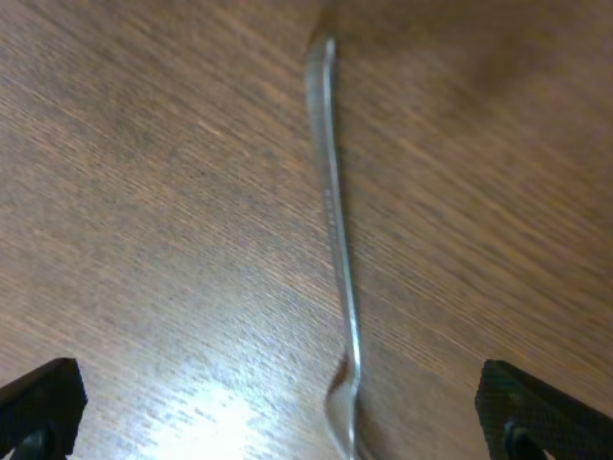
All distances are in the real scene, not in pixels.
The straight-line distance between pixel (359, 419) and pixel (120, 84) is 156 mm.
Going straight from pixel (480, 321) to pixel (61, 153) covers 163 mm.
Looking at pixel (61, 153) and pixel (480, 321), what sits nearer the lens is pixel (61, 153).
